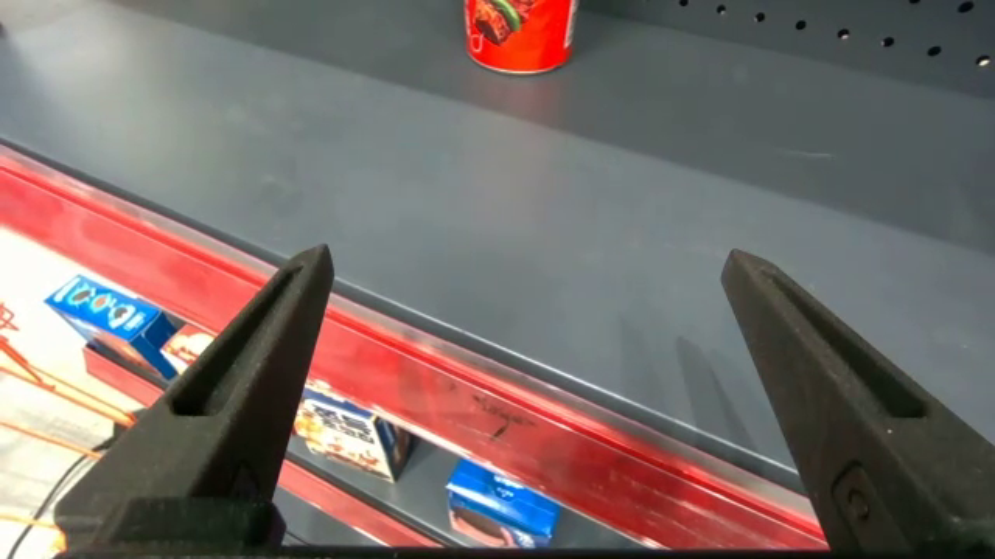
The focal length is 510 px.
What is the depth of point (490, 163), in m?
0.243
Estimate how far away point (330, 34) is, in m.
0.310
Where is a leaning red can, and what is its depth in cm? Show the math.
Pixel: (521, 36)
Edges: (467, 37), (569, 37)
Size in the image = 569 - 467 = 102 px
Actual size ~ 6.0 cm
Distance from the camera = focal length * actual size / size in the image = 510 * 6.0 / 102 = 30.0 cm
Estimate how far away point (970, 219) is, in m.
0.231
